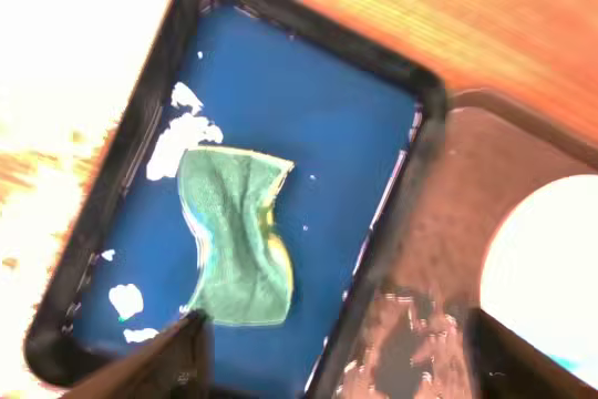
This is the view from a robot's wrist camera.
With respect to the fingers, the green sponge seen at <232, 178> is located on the left.
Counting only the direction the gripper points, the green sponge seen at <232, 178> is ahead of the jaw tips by 14 centimetres.
